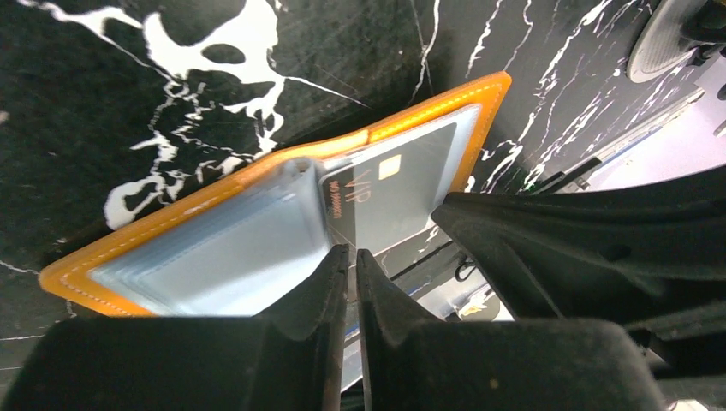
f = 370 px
the orange cover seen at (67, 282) lateral displacement relative to the gripper ... 7.7 centimetres left.
distance camera to the orange cover ... 10.0 centimetres.
